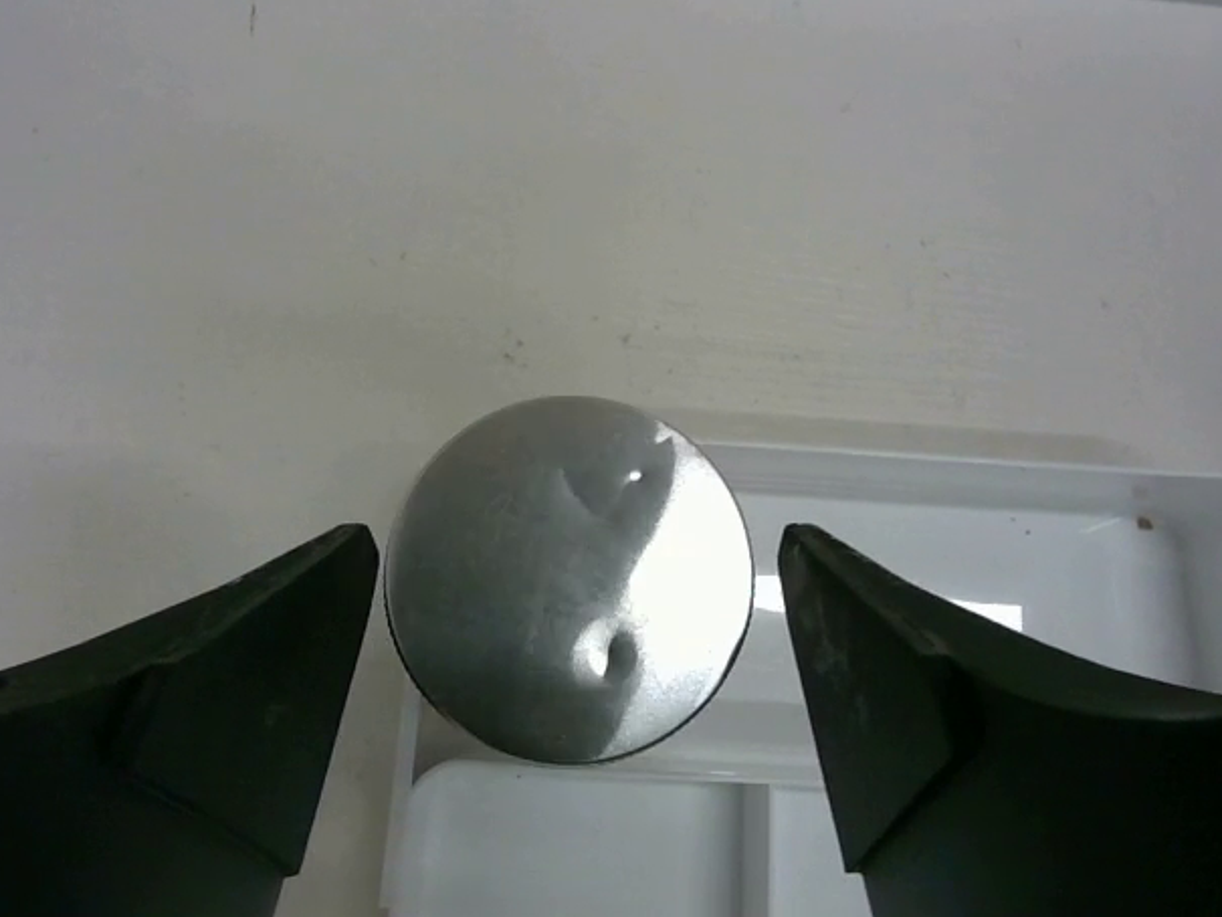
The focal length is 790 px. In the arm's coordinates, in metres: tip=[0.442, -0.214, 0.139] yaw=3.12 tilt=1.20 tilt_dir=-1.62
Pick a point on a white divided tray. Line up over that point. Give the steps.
White divided tray: pixel (1128, 570)
Where the gripper would land: (574, 543)
Offset right in the image ≈ 0.204 m
Offset up in the image ≈ 0.017 m, after correcting for the viewing angle (in raw pixels, the point is below the landing spot)
Image right, in the arm's axes = (cos(yaw), sin(yaw)) = (cos(3.12), sin(3.12)) = (-1.000, 0.022)
Image up, in the arm's axes = (-sin(yaw), cos(yaw)) = (-0.022, -1.000)
Move = offset right × image right + offset up × image up = 0.204 × (-1.000, 0.022) + 0.017 × (-0.022, -1.000) = (-0.204, -0.013) m
New position = tip + move = (0.442, -0.214) + (-0.204, -0.013) = (0.238, -0.227) m
Distance to move = √((-0.204)² + (-0.013)²) = 0.204 m
Already lined up (within 0.02 m)? 0.204 ≥ 0.02, so no
